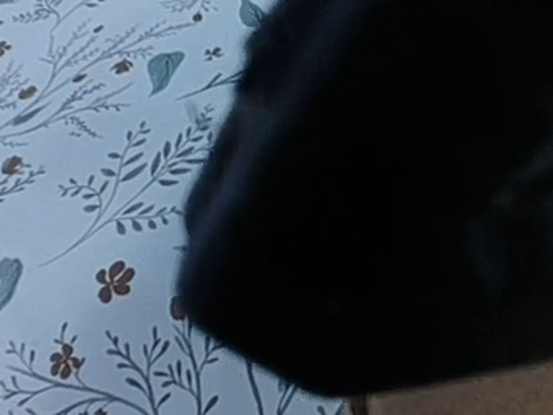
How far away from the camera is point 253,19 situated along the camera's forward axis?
300mm

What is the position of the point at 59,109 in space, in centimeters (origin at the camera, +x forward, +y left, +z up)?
(27.6, 11.2, 4.8)

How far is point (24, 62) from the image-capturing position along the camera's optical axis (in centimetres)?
30.8

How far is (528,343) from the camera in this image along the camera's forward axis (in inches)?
1.23

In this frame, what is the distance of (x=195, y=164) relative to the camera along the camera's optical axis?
239 mm

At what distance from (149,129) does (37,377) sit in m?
0.12

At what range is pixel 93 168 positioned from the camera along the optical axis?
0.25 meters

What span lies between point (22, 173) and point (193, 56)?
10.4cm

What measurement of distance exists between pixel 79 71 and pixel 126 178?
0.299ft

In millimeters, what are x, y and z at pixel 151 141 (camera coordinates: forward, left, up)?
(253, 56, 29)

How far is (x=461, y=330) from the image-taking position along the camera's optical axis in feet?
0.10

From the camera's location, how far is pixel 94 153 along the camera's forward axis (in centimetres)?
25.3

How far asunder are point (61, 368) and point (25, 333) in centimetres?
2.3

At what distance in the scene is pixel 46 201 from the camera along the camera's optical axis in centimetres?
23.9

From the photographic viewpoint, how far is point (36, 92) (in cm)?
28.8

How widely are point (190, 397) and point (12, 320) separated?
0.08 m

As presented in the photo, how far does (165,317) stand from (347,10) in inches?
7.27

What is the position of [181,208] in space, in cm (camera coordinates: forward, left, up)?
(22.7, 3.8, 0.0)
